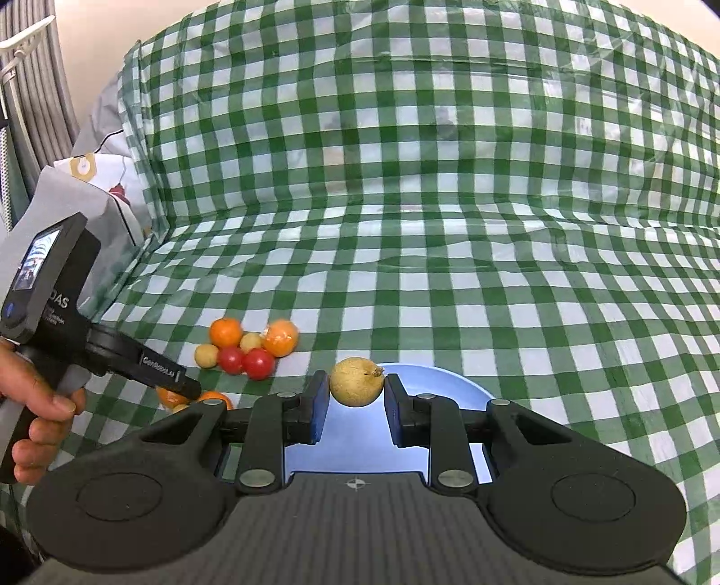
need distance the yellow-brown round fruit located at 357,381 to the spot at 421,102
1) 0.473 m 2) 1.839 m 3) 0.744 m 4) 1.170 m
1)
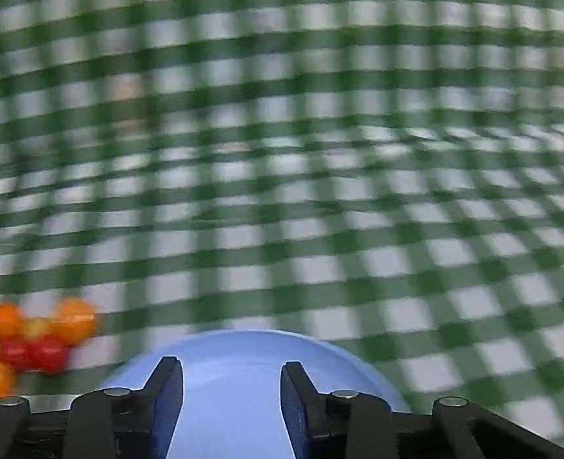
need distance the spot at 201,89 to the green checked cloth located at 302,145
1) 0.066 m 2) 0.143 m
2)
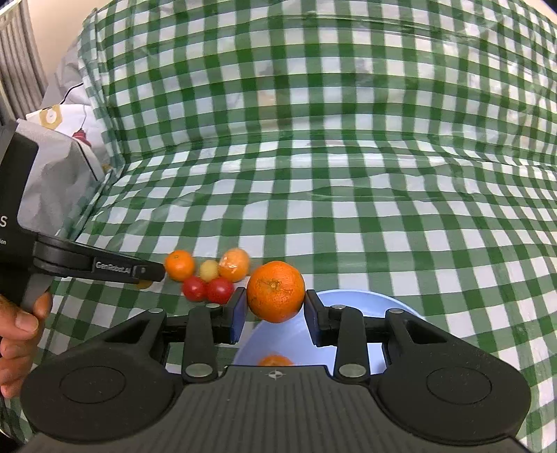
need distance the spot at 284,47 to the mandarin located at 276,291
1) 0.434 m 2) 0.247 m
1)
